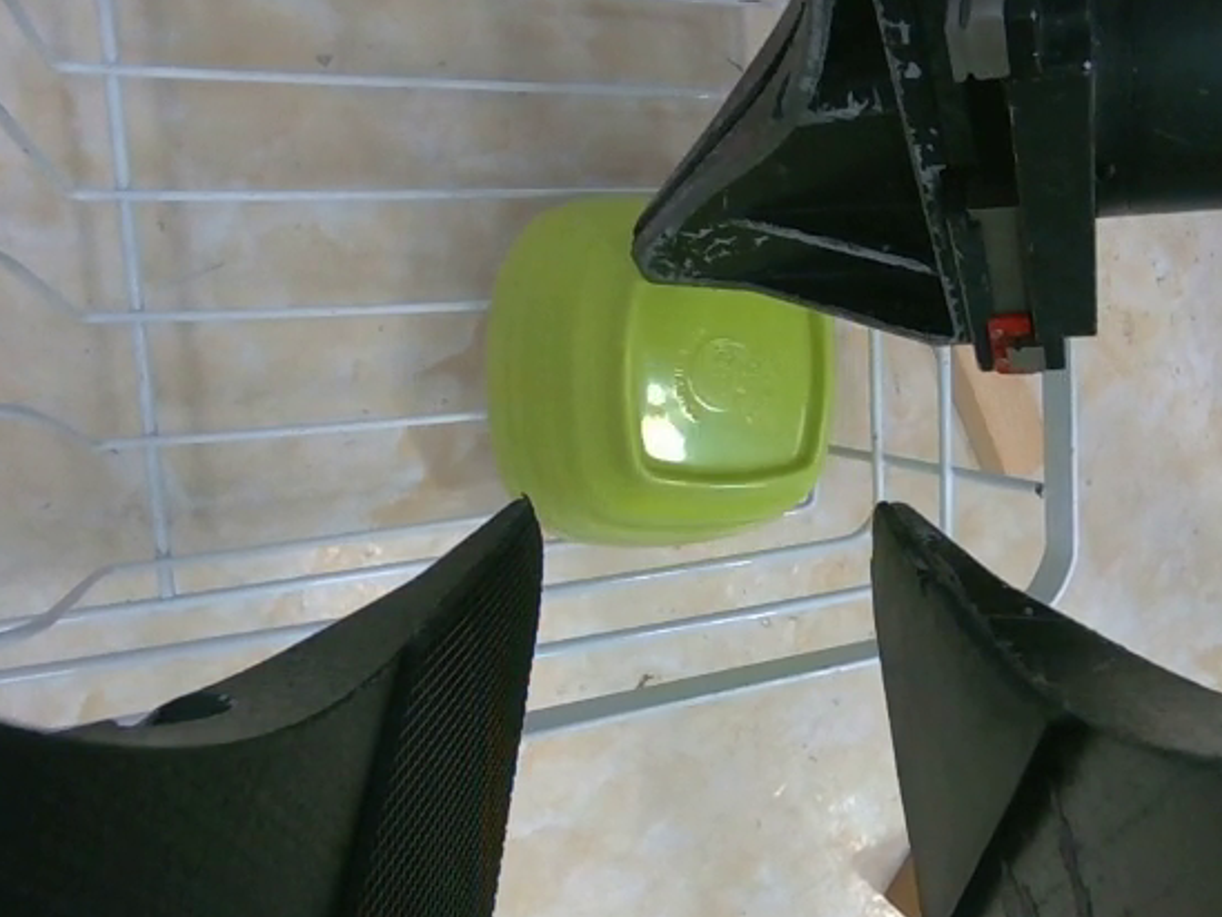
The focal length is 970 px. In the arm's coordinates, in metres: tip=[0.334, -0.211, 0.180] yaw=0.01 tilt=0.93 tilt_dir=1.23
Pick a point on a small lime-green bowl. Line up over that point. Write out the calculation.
Small lime-green bowl: pixel (639, 415)
Spot straight below the gripper: (532, 469)
Offset right in the image ≈ 0.020 m
Offset up in the image ≈ 0.015 m
Image right, in the arm's axes = (cos(yaw), sin(yaw)) = (cos(0.01), sin(0.01)) = (1.000, 0.010)
Image up, in the arm's axes = (-sin(yaw), cos(yaw)) = (-0.010, 1.000)
Move = offset right × image right + offset up × image up = 0.020 × (1.000, 0.010) + 0.015 × (-0.010, 1.000) = (0.020, 0.015) m
Target = tip + move = (0.334, -0.211) + (0.020, 0.015) = (0.354, -0.196) m
Length of the move = √(0.020² + 0.015²) = 0.025 m
Already lined up (within 0.02 m)? 0.025 ≥ 0.02, so no
